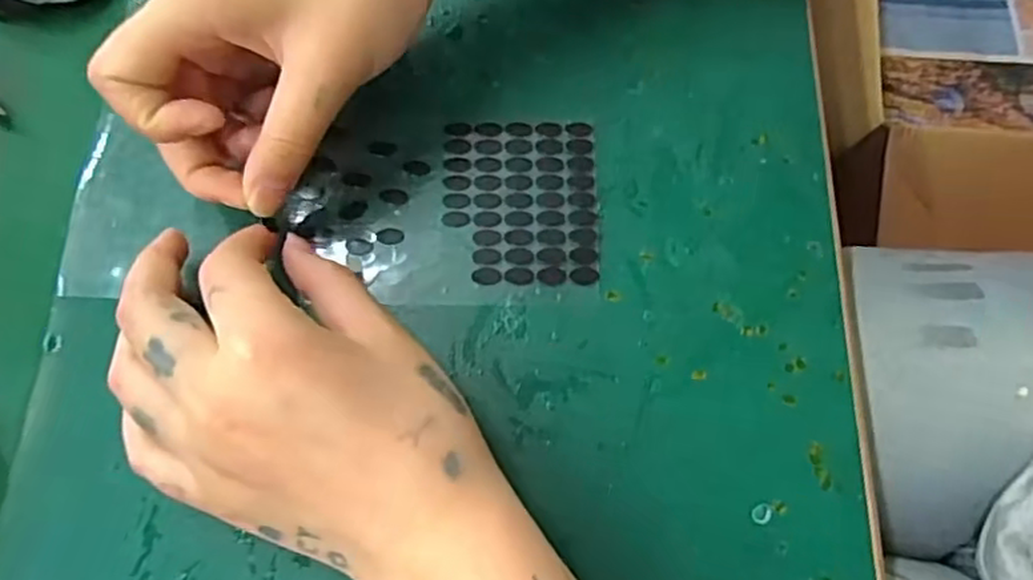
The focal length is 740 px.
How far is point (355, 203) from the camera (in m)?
0.29
